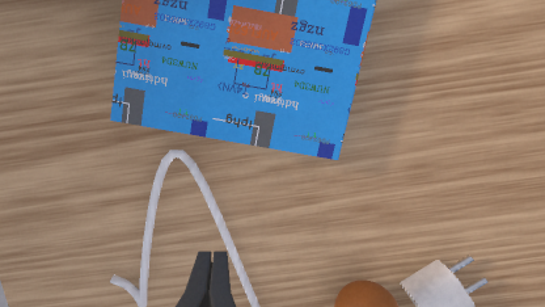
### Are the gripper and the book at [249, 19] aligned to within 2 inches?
No

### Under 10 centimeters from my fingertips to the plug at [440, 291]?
No

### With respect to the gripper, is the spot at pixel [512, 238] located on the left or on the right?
Right

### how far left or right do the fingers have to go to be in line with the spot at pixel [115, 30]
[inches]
2.4 inches left

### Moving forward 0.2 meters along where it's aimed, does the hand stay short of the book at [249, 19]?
No

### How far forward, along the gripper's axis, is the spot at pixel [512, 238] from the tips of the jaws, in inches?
About 3.1 inches

